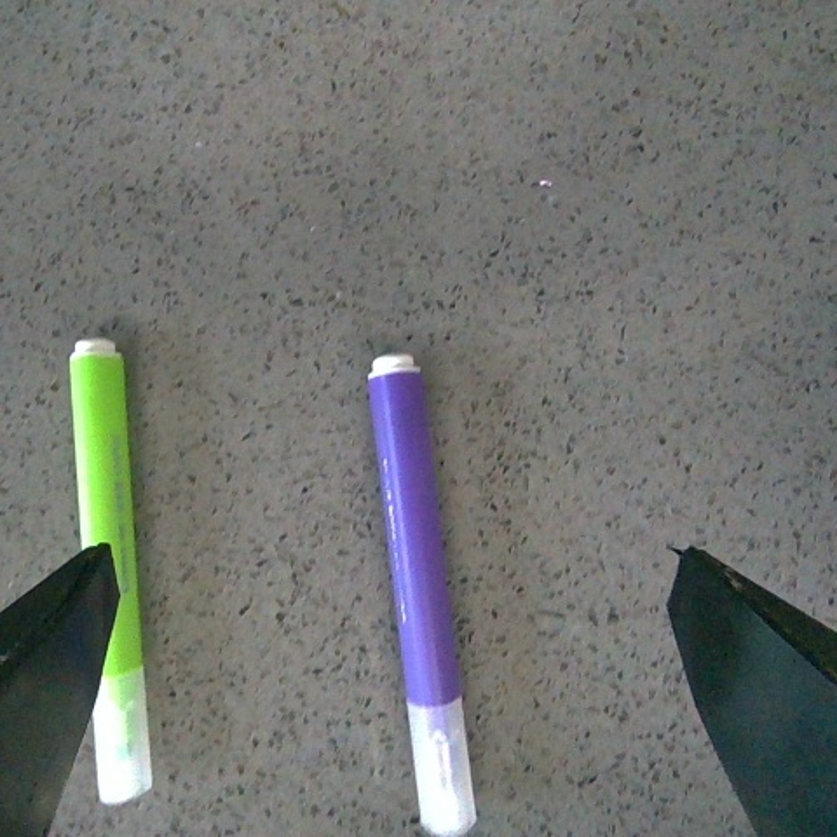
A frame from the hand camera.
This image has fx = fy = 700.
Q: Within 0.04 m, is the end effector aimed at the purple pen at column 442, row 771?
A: no
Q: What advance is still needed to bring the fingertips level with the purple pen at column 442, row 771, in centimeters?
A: 3.4
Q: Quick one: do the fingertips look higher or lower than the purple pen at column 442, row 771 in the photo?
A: higher
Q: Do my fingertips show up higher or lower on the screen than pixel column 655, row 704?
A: higher
